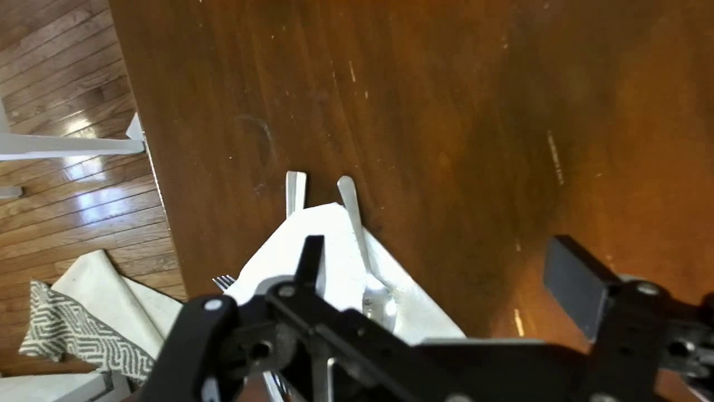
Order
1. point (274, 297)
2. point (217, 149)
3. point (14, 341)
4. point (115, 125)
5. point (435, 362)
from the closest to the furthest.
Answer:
point (435, 362) < point (274, 297) < point (217, 149) < point (115, 125) < point (14, 341)

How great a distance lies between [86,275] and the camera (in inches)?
60.90

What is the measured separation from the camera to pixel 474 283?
307 mm

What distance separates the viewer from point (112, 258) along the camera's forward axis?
5.001ft

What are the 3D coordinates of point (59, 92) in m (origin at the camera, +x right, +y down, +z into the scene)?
(-1.112, -0.409, 1.520)

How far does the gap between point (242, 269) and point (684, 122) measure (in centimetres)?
34.7

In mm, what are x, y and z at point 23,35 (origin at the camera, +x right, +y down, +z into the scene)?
(-1272, -635, 1551)

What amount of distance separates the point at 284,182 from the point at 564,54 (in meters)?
0.229

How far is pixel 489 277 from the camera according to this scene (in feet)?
0.993

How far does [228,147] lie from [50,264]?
174.1 cm

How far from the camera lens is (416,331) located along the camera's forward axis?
0.328 meters

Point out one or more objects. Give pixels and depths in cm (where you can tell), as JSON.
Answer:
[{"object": "silver teaspoon", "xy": [379, 301], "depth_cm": 33.4}, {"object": "white napkin", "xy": [329, 246]}]

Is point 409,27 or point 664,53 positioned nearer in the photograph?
point 664,53

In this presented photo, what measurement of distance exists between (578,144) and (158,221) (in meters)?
1.428

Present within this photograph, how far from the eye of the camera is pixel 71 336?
1618 mm

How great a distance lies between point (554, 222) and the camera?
0.924 ft

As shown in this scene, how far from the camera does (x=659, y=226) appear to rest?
0.260m

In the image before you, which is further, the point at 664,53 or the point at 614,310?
the point at 664,53
